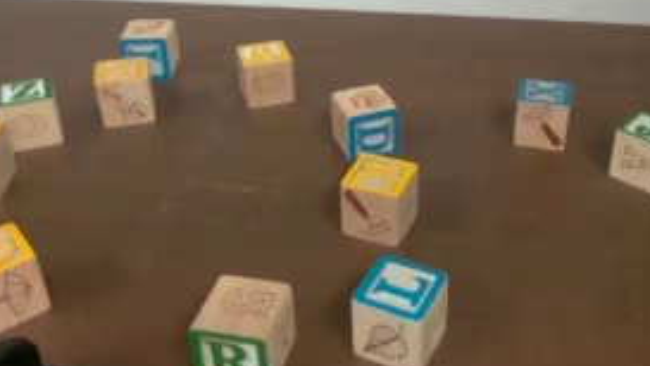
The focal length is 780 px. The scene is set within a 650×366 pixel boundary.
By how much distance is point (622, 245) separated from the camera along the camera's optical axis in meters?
0.37

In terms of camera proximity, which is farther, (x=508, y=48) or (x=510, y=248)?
(x=508, y=48)

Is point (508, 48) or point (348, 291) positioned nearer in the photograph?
point (348, 291)

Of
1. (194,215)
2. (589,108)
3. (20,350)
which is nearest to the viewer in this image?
(20,350)

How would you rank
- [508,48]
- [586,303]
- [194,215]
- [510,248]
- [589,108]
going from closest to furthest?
1. [586,303]
2. [510,248]
3. [194,215]
4. [589,108]
5. [508,48]

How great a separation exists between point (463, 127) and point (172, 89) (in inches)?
7.67

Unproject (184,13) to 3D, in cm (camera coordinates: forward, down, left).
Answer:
(63.2, -13.8, 11.1)

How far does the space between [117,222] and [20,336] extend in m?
0.08

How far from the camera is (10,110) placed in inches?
17.83

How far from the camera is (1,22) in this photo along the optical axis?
623 millimetres

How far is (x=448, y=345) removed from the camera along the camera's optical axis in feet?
1.08

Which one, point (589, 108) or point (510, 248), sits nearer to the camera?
point (510, 248)

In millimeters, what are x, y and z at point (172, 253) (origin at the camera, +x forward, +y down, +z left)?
(389, 33, 71)

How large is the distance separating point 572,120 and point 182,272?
254 mm

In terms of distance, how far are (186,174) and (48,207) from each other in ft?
0.23

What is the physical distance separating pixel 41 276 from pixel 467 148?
234 mm

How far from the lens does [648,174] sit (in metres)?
0.40

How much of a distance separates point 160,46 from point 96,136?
0.08 meters

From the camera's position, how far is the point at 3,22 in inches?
24.51

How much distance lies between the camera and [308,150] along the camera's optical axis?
1.500 ft

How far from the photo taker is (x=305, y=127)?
0.48 m

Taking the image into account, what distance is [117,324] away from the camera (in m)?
0.35

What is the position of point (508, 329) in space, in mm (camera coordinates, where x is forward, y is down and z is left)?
(333, 63, -80)
